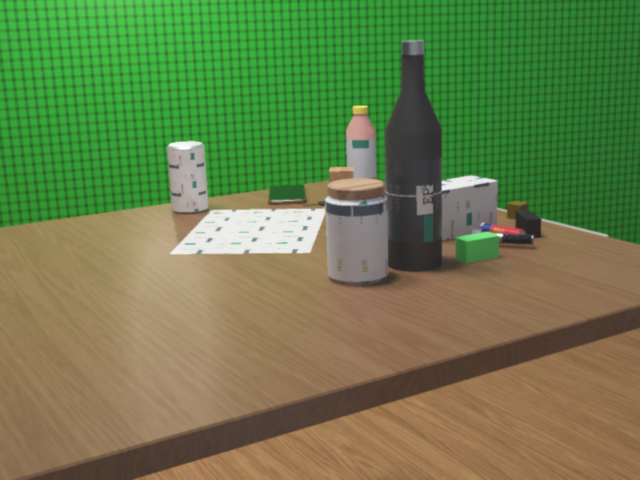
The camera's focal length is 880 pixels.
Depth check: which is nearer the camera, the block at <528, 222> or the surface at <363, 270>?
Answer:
the surface at <363, 270>
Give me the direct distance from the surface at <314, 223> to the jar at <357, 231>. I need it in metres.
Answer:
~0.37 m
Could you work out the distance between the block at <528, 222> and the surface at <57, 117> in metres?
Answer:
~2.66 m
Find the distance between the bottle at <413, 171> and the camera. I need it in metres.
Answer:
~1.14 m
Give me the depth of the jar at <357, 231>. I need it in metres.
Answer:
~1.11 m
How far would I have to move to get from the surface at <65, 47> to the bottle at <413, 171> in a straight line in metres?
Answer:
~2.70 m
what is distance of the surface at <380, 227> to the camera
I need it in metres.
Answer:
~1.12 m
